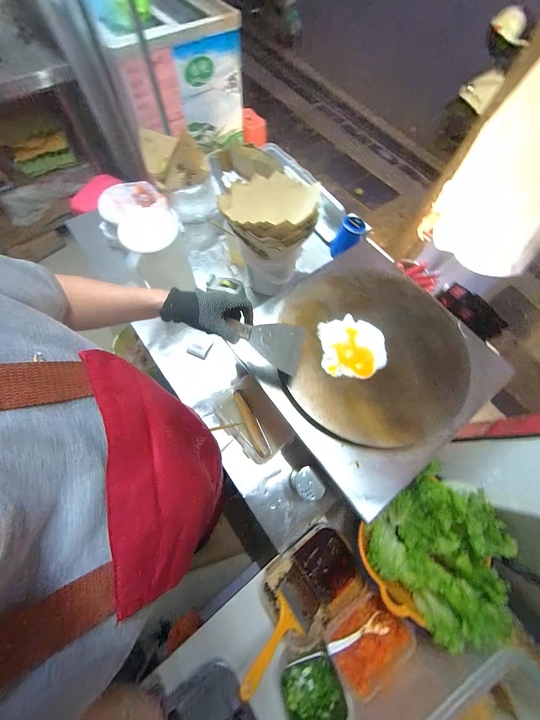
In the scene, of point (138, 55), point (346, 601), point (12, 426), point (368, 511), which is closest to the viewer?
point (12, 426)

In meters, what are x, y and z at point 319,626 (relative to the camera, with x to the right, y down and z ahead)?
(0.097, 0.529, 0.494)

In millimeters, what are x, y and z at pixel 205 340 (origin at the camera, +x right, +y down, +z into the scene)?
(-190, -57, 740)

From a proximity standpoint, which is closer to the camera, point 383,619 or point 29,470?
point 29,470

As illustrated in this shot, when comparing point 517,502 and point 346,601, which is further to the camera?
point 346,601

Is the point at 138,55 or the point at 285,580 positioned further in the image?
the point at 138,55

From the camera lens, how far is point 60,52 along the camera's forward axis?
3.947 feet

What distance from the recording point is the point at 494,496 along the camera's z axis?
0.496 meters

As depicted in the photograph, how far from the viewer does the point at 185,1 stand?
123.0 cm

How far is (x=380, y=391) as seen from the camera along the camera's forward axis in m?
0.473

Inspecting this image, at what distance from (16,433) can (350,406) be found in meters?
0.437

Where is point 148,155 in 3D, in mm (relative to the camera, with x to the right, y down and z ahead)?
(-381, -641, 779)

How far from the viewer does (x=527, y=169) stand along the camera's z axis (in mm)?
775

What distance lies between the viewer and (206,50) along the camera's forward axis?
3.681 feet

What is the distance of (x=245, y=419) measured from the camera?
2.023 ft

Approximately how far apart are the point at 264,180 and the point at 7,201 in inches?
79.35

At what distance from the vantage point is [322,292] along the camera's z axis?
54.5cm

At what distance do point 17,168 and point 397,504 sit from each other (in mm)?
2609

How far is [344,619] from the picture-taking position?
49.1cm

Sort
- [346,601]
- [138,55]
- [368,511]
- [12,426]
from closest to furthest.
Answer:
[12,426], [368,511], [346,601], [138,55]

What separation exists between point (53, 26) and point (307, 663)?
242.8 cm

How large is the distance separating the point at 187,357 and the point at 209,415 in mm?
196

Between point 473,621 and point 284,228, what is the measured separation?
80.4cm
